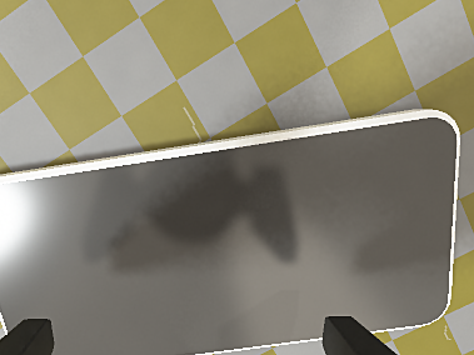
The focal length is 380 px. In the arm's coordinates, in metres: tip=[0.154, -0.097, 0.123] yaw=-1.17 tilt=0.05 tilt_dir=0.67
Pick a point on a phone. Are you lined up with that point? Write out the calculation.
Phone: at (225, 240)
Where the gripper would land: (189, 283)
Error right in the image ≈ 0.011 m
Error up in the image ≈ 0.016 m
Image right, in the arm's axes = (cos(yaw), sin(yaw)) = (cos(-1.17), sin(-1.17)) = (0.390, -0.921)
Image up, in the arm's axes = (-sin(yaw), cos(yaw)) = (0.921, 0.390)
Move = error right * image right + error up * image up = 0.011 * (0.390, -0.921) + 0.016 * (0.921, 0.390) = (0.019, -0.004) m
Target = tip + move = (0.154, -0.097) + (0.019, -0.004) = (0.173, -0.101) m
Length of the move = sqrt(0.019^2 + (-0.004)^2) = 0.019 m
Lined up (within 0.02 m)? 0.019 < 0.02, so yes
